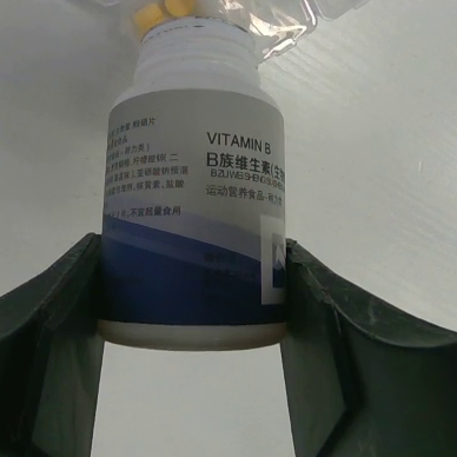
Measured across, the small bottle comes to 2 inches.
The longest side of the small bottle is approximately 3 inches.
